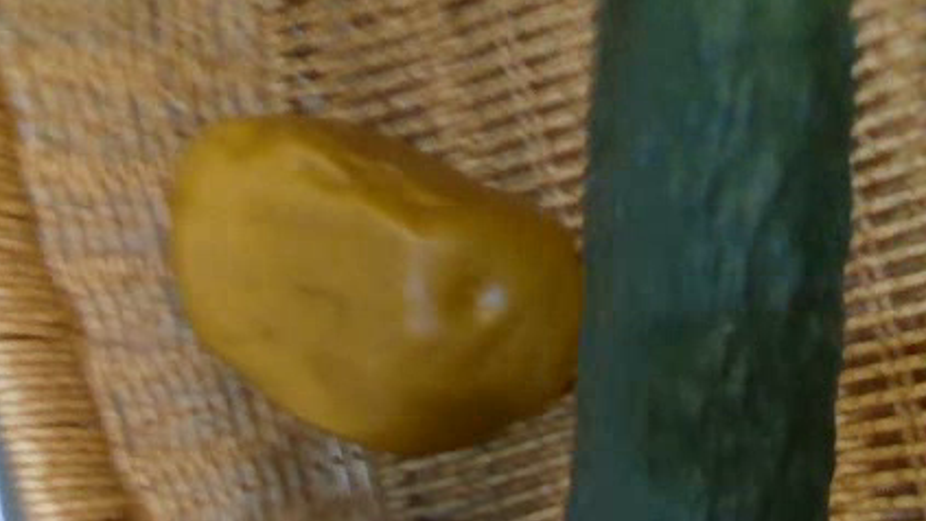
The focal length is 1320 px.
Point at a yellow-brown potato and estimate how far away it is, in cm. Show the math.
Location: (368, 279)
Edge pixels: (307, 421), (430, 157)
Span in pixels = √((430 − 307)² + (421 − 157)²) = 291 px
True span ≈ 6.0 cm
Distance = focal length × true span ÷ span in pixels = 1320 × 6.0 ÷ 291 = 27.2 cm
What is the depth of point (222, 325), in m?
0.271
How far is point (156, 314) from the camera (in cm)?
30.2
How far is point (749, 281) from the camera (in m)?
0.152
